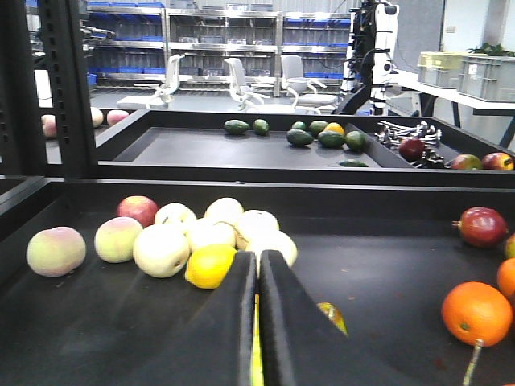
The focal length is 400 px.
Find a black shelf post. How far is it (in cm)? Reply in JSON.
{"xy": [65, 80], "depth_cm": 79.9}
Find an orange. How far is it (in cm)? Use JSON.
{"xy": [476, 312], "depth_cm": 49.0}
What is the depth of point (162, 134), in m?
1.50
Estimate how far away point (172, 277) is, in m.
0.64
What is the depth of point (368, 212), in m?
0.86
